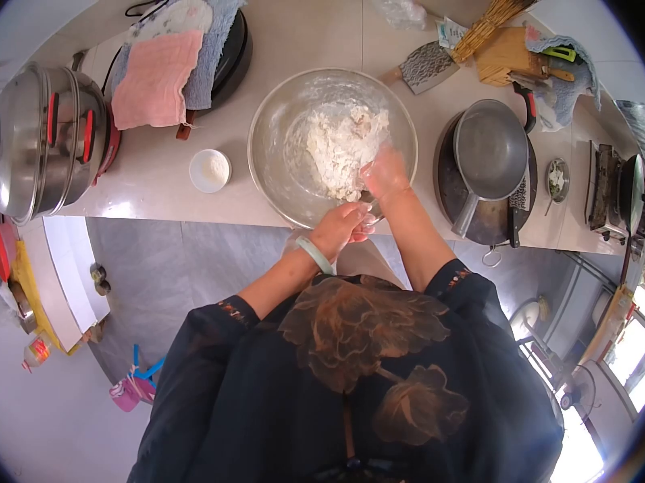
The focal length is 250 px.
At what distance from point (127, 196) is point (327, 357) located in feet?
2.118

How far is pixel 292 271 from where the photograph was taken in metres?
0.347

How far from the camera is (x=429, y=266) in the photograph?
13.07 inches

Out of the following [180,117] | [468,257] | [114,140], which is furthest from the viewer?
[468,257]

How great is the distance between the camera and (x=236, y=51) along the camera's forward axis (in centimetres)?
31.5

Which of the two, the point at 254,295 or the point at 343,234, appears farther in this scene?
the point at 343,234

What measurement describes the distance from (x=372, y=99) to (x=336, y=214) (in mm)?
251

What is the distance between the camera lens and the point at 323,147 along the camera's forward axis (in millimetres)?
440

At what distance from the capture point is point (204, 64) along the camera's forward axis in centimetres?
29.3

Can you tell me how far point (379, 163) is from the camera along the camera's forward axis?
1.137 ft

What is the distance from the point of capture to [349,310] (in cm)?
24.8

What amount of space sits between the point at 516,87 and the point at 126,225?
6.186 feet

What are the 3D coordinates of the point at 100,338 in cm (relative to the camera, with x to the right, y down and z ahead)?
(-155.3, 71.5, 112.4)

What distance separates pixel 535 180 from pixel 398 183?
469 millimetres

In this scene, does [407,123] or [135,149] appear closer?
[407,123]

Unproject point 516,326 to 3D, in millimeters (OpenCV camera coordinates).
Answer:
(1547, 675, 1422)

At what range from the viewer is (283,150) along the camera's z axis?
482 mm

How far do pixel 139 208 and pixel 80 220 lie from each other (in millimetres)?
1278

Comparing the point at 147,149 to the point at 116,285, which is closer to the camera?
the point at 147,149

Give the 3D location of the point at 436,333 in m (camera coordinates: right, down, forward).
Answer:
(0.117, 0.092, 0.219)

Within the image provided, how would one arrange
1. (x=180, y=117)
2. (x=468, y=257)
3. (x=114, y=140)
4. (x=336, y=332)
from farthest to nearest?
(x=468, y=257)
(x=114, y=140)
(x=180, y=117)
(x=336, y=332)

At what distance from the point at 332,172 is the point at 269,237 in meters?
0.868

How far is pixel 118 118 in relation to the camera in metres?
0.292
